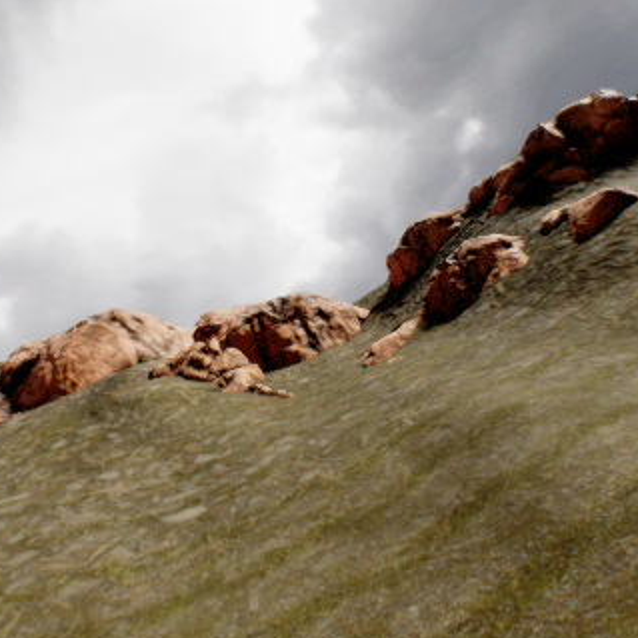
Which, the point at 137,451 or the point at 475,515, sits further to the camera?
the point at 137,451

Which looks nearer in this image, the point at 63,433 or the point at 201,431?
the point at 201,431

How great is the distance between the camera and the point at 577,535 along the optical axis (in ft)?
31.7

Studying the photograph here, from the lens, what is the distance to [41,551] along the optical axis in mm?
20048

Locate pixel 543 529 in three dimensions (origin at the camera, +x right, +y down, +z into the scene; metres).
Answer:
(3.34, 3.07, 10.35)

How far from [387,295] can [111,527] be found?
3339 cm

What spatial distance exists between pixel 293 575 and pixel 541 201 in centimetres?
2795

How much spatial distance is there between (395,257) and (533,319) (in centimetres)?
2490

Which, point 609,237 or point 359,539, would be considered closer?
point 359,539

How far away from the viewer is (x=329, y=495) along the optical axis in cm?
1738

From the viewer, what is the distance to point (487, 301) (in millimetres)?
30280

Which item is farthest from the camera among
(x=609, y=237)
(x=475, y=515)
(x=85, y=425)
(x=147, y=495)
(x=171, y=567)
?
(x=85, y=425)

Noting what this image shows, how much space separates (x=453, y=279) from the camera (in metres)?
33.2

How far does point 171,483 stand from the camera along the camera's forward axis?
2385 cm

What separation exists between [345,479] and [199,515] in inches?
196

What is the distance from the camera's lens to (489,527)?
11.4m

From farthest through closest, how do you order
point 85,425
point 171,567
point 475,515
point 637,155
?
point 637,155, point 85,425, point 171,567, point 475,515

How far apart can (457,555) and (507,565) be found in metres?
1.28

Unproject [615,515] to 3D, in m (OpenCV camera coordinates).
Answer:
(4.07, 2.63, 9.54)

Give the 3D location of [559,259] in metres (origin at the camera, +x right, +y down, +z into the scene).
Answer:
(10.13, -2.72, 27.60)

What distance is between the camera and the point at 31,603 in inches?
666

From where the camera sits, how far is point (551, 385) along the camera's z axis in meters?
16.8

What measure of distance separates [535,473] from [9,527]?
1854 centimetres
